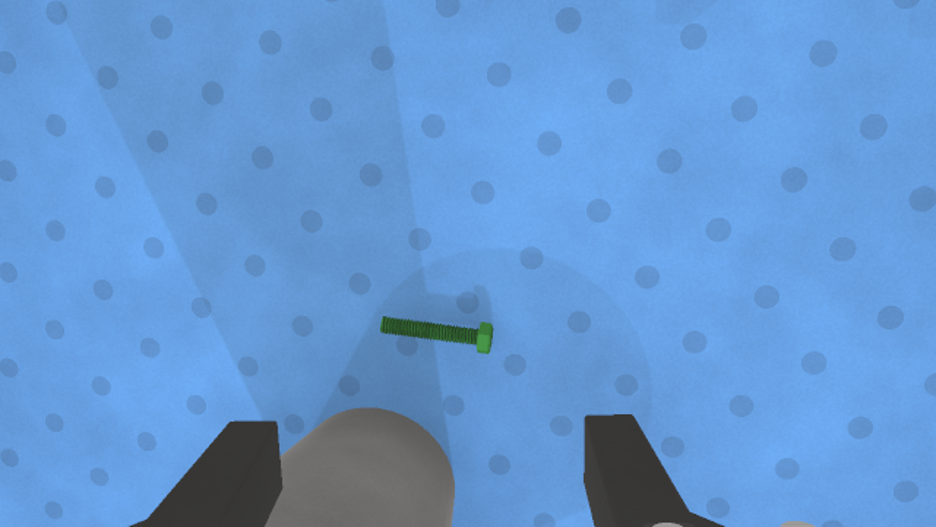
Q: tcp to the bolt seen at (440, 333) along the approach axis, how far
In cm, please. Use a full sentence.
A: Measured along the approach axis, the fingertips are short of the bolt seen at (440, 333) by 13.4 cm.
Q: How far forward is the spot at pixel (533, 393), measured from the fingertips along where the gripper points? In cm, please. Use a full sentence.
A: Along the tool axis, the spot at pixel (533, 393) sits beyond the tool tip by 13.6 cm.
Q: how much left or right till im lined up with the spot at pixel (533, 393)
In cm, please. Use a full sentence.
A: The off-center distance of the spot at pixel (533, 393) from the gripper centerline is 2.6 cm to the right.
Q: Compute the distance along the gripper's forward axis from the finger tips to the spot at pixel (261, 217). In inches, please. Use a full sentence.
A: Projected onto the approach axis, the distance from the fingertips to the spot at pixel (261, 217) comes to 5.9 in.
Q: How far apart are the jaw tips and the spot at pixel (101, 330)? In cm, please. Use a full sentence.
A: Distance from the claw tips to the spot at pixel (101, 330) is estimated at 20.7 cm.
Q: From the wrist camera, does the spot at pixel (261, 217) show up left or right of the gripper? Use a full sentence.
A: The spot at pixel (261, 217) is positioned to the gripper's left.
